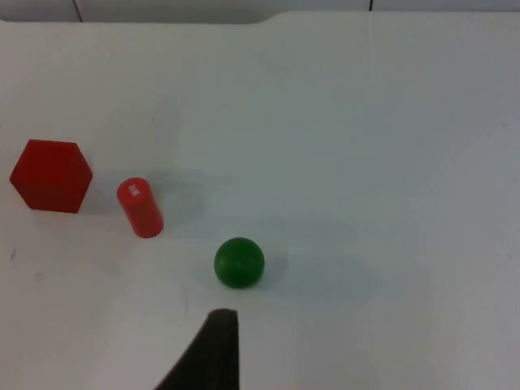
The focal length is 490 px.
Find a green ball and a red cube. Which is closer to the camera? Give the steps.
Green ball: at (239, 262), depth ≈ 41.0 cm
Red cube: at (49, 175), depth ≈ 45.3 cm
Depths: 41.0 < 45.3
Closer to the camera: green ball
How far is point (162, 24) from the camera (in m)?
0.658
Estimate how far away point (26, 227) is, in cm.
48.0
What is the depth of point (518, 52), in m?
0.602
